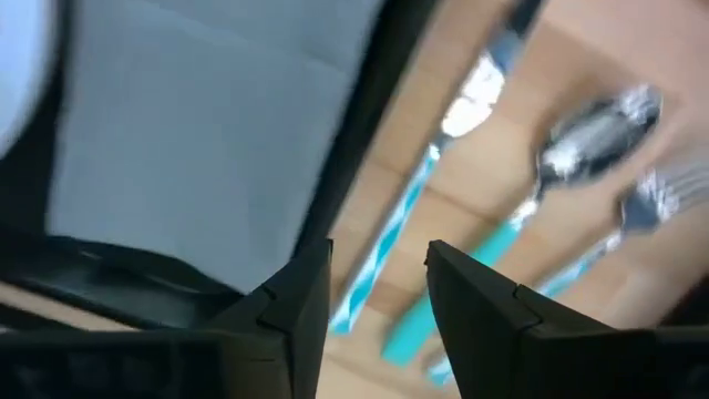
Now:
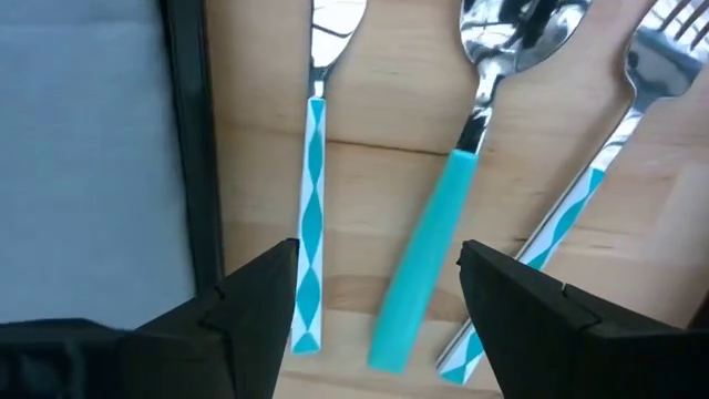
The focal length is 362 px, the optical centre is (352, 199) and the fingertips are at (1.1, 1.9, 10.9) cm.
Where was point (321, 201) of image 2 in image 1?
[402, 226]
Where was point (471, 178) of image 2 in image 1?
[510, 244]
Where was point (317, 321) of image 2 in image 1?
[356, 312]
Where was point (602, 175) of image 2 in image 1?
[587, 268]
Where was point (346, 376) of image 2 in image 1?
[361, 360]
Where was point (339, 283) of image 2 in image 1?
[382, 287]
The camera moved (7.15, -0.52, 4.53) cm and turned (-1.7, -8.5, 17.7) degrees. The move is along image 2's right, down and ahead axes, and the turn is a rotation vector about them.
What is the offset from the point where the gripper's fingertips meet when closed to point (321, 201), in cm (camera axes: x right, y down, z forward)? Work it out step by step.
Same point in image 1: (402, 226)
Lens distortion: small
With the camera's turn undone = (402, 226) rotated by (1.7, 8.5, -17.7) degrees = (462, 191)
Disparity in x = 462 - 321 = 141 px
Pixels from centre = 462 - 352 = 110 px
Depth = (focal length * move right - pixels from centre * move ahead) / disparity = (362 * 7.15 - 110 * 4.53) / 141 = (2588.3 - 498.3) / 141 = 2090 / 141 = 14.8 cm
Right of the camera = (x - centre x) * depth / focal length = (321 - 352) * 14.8 / 362 = -1.3 cm
Down from the camera = (y - centre y) * depth / focal length = (201 - 199) * 14.8 / 362 = 0.1 cm
Offset = (right, down, depth) - fingertips = (-1.3, 0.1, 14.8) - (1.1, 1.9, 10.9) = (-2.4, -1.8, 3.9) cm
Would the fingertips close on that exact spot? no
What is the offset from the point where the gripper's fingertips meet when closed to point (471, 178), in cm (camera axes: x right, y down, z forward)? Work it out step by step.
Same point in image 1: (510, 244)
Lens distortion: small
With the camera's turn undone = (510, 244) rotated by (1.7, 8.5, -17.7) degrees = (583, 174)
Disparity in x = 583 - 471 = 112 px
Pixels from centre = 583 - 352 = 231 px
Depth = (focal length * move right - pixels from centre * move ahead) / disparity = (362 * 7.15 - 231 * 4.53) / 112 = (2588.3 - 1046.43) / 112 = 1541.87 / 112 = 13.8 cm
Right of the camera = (x - centre x) * depth / focal length = (471 - 352) * 13.8 / 362 = 4.5 cm
Down from the camera = (y - centre y) * depth / focal length = (178 - 199) * 13.8 / 362 = -0.8 cm
Offset = (right, down, depth) - fingertips = (4.5, -0.8, 13.8) - (1.1, 1.9, 10.9) = (3.4, -2.7, 2.9) cm
Would the fingertips close on that exact spot? no
